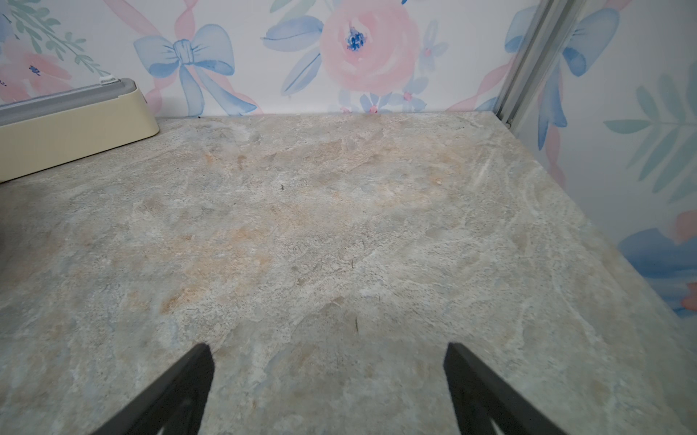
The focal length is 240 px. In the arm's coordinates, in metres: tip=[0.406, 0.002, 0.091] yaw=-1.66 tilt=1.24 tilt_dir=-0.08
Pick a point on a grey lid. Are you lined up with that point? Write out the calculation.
Grey lid: pixel (66, 100)
Where the gripper would land if it went straight down: (336, 402)
Gap right in the picture ≈ -0.338 m
Gap up in the picture ≈ 0.274 m
Picture right, in the arm's axes = (cos(yaw), sin(yaw)) = (cos(-1.66), sin(-1.66)) = (-0.089, -0.996)
Picture up, in the arm's axes = (-sin(yaw), cos(yaw)) = (0.996, -0.089)
Move = gap right × picture right + gap up × picture up = -0.338 × (-0.089, -0.996) + 0.274 × (0.996, -0.089) = (0.303, 0.312) m
Goal = tip + move = (0.406, 0.002) + (0.303, 0.312) = (0.709, 0.314) m
Length of the move = √(0.303² + 0.312²) = 0.435 m
Lined up (within 0.02 m)? 0.435 ≥ 0.02, so no
